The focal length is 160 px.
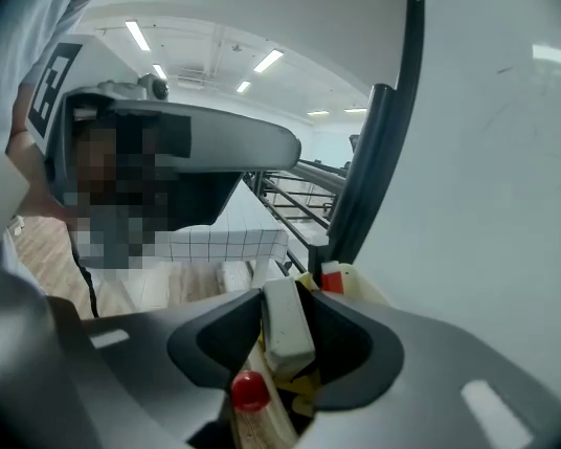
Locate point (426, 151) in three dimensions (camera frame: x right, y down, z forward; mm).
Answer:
(106, -52, 81)

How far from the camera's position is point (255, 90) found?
417.5cm

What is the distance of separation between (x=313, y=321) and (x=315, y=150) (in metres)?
5.80

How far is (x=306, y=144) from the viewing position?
5.42 metres

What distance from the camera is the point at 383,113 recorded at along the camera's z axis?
10.0cm

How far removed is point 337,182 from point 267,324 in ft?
2.26

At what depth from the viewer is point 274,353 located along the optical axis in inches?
3.10

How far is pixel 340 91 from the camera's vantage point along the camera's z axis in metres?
3.34

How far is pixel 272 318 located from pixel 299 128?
613.6 cm

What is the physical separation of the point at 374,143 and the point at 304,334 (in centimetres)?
15.4

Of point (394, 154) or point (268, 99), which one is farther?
point (268, 99)

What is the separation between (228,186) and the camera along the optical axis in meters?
0.10

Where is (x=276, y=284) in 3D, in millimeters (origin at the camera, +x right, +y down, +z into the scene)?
(-3, 42, 108)

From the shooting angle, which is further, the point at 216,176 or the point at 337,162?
the point at 337,162

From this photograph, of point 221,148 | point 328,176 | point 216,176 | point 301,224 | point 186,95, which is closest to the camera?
point 221,148

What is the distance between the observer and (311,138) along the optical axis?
208.68 inches

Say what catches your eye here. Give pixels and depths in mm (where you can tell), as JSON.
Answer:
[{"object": "white-grey block eraser", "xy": [287, 331], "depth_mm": 89}, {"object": "cream plastic whiteboard box", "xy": [360, 286]}, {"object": "red-capped marker", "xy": [251, 390]}]

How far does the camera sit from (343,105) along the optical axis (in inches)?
150.33
